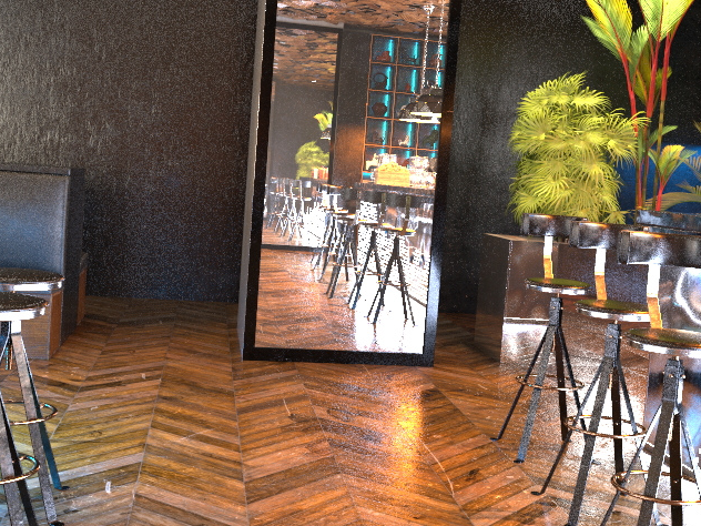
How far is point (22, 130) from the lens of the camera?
28.6 ft

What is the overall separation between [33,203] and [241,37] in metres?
3.26

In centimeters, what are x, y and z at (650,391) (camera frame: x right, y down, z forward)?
(147, 63, 472)

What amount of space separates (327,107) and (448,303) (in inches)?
139

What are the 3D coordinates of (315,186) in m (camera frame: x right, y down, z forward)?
(-0.22, -0.49, 6.35)

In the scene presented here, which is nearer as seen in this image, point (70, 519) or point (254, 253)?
point (70, 519)

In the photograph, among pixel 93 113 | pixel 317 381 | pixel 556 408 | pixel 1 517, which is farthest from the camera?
pixel 93 113

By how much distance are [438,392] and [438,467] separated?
61.0 inches

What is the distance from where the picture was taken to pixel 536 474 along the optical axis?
4.21 meters

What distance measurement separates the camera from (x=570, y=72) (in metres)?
9.33

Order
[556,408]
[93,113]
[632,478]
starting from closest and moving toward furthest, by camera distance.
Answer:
[632,478], [556,408], [93,113]

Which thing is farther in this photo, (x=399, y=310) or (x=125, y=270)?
(x=125, y=270)

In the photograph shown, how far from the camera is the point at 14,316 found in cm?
269

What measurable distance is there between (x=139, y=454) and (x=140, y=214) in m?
4.98

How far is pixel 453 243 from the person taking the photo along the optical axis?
9.33 meters

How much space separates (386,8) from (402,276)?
1742 mm

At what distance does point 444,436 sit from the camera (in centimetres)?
475

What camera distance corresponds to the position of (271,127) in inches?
247

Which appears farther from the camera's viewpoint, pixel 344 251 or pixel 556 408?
pixel 344 251

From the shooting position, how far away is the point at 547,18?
9.25m

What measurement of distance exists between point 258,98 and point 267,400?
2032 mm

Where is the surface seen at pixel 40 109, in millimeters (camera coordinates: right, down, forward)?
(-2663, -1327, 8709)

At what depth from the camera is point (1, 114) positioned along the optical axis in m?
8.67
